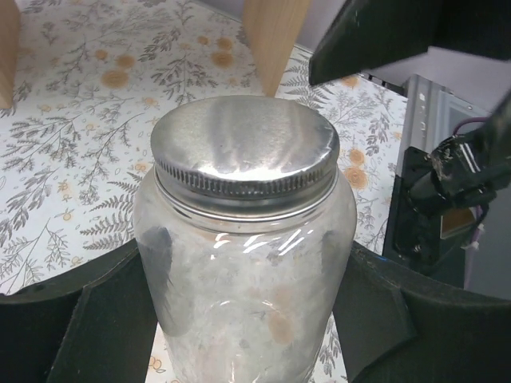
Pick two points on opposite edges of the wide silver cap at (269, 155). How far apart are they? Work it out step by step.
Actual span: about 4.7 cm
Edge pixels: (153, 155), (338, 155)
Span in the image = 338 - 153 = 185 px
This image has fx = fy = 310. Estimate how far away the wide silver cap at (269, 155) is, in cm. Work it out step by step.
Distance from the camera = focal length * actual span / span in the image = 310 * 4.7 / 185 = 7.9 cm
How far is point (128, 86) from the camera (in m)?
0.479
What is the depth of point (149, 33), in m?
0.537
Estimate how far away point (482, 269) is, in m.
0.467
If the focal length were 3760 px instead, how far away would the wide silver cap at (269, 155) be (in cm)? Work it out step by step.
Distance from the camera = focal length * actual span / span in the image = 3760 * 4.7 / 185 = 95.5 cm
